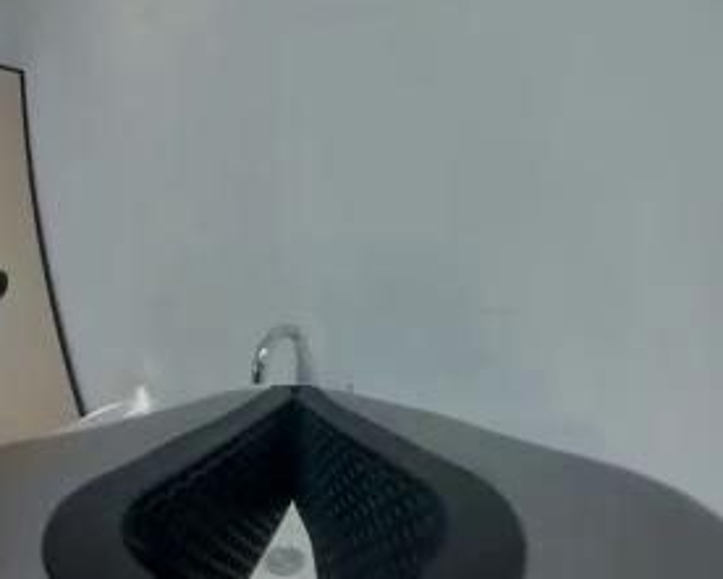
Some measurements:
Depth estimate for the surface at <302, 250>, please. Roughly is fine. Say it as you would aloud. seventy-six centimetres
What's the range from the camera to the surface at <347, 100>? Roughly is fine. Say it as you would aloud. sixty-eight centimetres
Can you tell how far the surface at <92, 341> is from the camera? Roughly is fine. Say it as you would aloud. ninety-eight centimetres
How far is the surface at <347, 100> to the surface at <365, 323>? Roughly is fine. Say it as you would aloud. forty-two centimetres
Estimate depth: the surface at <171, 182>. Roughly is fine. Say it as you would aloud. eighty-one centimetres
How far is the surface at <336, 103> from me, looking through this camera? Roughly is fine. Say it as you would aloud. sixty-eight centimetres
